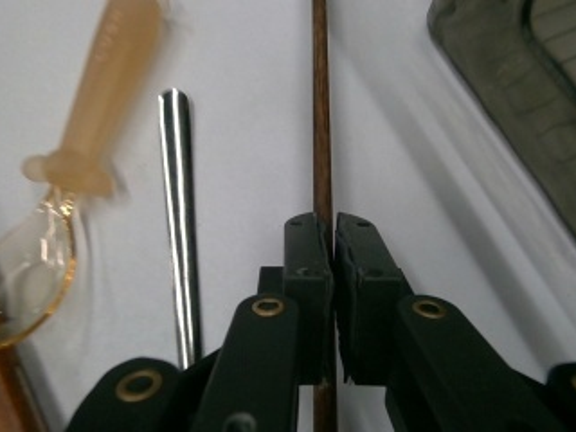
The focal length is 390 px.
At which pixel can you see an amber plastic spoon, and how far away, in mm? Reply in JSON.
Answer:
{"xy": [40, 243], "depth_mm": 118}

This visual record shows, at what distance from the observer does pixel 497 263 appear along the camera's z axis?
0.388 ft

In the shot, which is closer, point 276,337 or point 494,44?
point 276,337

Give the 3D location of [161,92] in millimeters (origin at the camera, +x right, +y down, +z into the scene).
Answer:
(-46, -44, 141)

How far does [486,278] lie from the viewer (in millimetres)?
117

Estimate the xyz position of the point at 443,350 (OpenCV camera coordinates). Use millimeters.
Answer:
(23, 20, 58)

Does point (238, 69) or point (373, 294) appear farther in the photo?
point (238, 69)

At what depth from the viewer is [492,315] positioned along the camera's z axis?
11.4cm

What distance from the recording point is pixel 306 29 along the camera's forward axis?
14.7 cm

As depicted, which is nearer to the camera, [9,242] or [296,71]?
[9,242]

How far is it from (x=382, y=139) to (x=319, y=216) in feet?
0.144

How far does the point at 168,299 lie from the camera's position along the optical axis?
4.57 inches

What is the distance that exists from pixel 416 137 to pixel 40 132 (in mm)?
131

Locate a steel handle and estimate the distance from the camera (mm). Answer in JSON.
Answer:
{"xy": [179, 216], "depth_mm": 124}

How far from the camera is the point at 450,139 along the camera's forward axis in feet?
0.431

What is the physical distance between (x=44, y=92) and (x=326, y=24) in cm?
10.7

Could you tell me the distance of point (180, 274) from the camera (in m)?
0.118

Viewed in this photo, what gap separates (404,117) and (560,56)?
2.42 inches

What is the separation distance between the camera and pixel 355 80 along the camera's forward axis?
139 millimetres
